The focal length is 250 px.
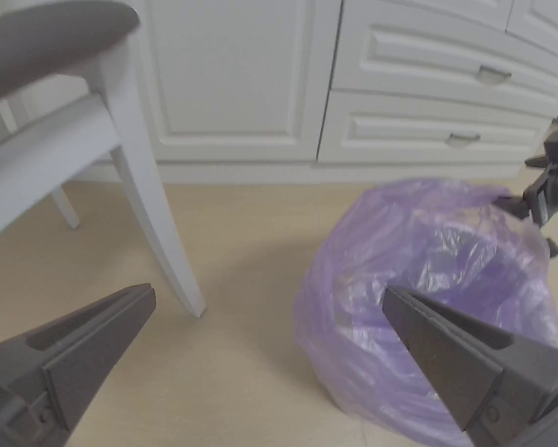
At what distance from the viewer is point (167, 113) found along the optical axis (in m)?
0.45

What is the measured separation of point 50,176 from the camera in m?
0.11

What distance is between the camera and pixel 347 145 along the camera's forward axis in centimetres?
55.0

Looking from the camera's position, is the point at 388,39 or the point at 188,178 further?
the point at 188,178

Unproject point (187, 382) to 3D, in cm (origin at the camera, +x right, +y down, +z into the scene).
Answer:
(-13.4, 25.0, 35.7)

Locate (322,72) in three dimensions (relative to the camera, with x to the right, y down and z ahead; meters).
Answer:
(0.083, -0.275, 0.410)

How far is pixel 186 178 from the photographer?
0.61m

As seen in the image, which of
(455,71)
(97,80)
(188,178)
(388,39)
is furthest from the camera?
(188,178)

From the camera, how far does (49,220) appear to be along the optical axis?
50.1 cm

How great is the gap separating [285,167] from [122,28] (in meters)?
0.52

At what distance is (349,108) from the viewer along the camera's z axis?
47.6cm

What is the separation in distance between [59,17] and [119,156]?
0.11 meters

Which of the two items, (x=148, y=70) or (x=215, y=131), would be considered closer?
(x=148, y=70)

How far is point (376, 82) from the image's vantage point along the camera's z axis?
0.43 meters

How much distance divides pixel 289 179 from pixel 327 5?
408mm

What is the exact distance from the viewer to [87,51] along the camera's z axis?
81 mm

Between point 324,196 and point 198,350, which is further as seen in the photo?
point 324,196

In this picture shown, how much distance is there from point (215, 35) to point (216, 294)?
457 mm

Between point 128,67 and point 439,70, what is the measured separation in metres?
0.55

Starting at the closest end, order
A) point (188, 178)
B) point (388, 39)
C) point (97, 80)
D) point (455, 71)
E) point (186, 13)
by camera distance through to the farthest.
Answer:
point (97, 80)
point (186, 13)
point (388, 39)
point (455, 71)
point (188, 178)

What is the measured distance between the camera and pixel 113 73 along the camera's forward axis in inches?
4.66

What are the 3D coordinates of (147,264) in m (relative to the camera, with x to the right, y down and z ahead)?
(-0.259, 0.089, 0.477)

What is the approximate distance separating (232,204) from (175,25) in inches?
15.69
